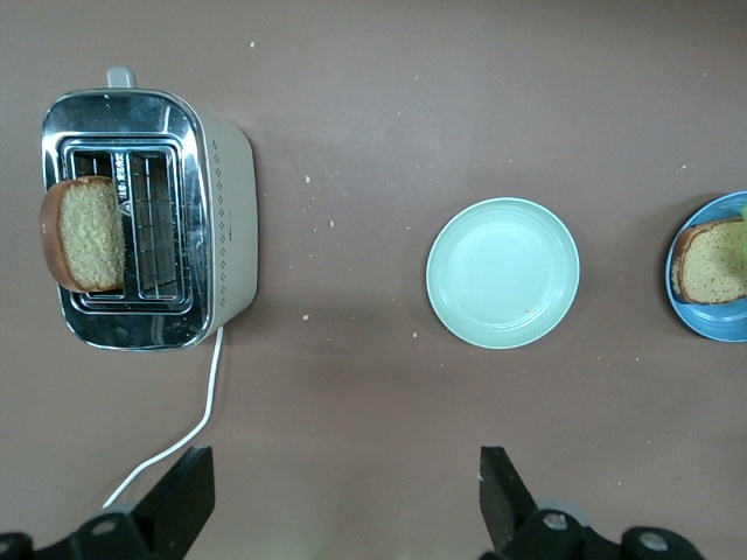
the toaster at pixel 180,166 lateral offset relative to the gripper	Left: 0.170 m.
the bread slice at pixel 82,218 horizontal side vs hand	Left.
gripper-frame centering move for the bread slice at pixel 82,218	Left: 0.250 m; up: 0.100 m.
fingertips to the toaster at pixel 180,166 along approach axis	0.260 m.
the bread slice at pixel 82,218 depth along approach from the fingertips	0.241 m.
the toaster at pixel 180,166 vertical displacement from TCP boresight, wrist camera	Up: 0.148 m.
